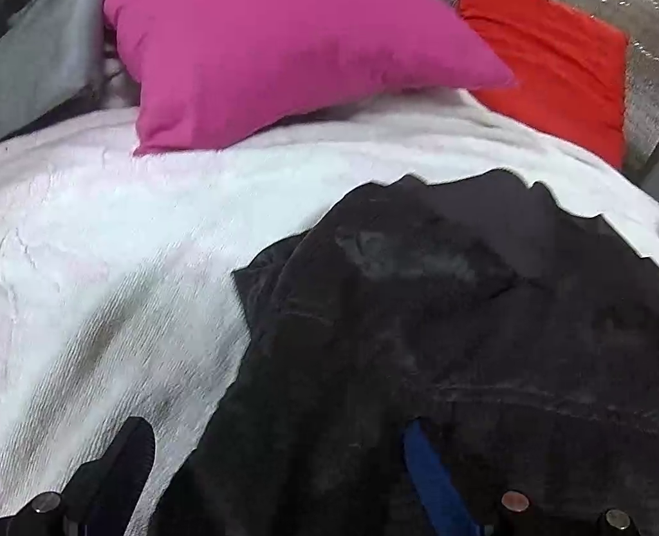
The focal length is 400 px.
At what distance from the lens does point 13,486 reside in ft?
0.36

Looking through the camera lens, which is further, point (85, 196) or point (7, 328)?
point (85, 196)

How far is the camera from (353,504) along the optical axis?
104 mm

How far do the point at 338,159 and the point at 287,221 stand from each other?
0.10 meters

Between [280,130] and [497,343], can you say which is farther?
[280,130]

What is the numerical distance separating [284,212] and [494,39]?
0.64m

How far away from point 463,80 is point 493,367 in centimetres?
33.3

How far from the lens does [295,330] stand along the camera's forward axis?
0.487ft

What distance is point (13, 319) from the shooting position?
169mm

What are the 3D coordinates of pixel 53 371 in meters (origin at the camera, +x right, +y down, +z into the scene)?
(-0.133, 0.048, 0.153)

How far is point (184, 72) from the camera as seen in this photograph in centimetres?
28.4

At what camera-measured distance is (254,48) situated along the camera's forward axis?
286 mm

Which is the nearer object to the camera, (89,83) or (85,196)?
(85,196)

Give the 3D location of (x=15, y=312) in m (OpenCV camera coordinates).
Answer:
(-0.178, 0.020, 0.172)

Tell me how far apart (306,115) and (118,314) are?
28.7 cm

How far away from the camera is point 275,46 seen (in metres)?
0.29

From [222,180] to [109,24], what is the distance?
0.27 metres

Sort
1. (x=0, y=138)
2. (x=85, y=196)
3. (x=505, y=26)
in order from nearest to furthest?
(x=85, y=196) → (x=0, y=138) → (x=505, y=26)

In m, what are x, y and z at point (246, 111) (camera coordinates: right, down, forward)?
(-0.064, -0.130, 0.302)

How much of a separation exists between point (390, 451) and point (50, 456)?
0.14m

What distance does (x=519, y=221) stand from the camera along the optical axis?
22.6 cm

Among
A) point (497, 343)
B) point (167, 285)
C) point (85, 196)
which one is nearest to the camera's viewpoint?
point (497, 343)

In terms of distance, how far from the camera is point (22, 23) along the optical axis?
31.2 centimetres
